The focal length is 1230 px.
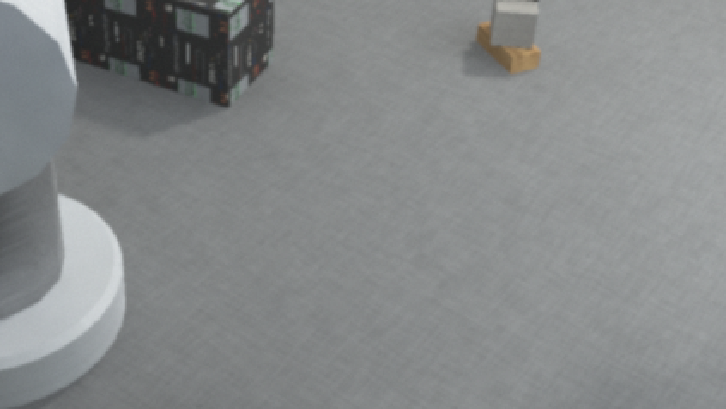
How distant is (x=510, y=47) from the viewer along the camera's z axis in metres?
0.86

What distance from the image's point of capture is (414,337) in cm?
65.4

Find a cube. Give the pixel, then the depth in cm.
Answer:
[514,21], 84.5 cm

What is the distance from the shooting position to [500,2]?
0.85 m

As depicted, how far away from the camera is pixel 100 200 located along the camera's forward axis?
725 millimetres

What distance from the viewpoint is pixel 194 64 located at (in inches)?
31.29

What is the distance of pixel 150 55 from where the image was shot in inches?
31.76

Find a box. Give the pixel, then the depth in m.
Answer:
[169,14], 0.779 m

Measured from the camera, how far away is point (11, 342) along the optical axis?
585 mm

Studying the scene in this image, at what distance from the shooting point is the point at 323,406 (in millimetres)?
614
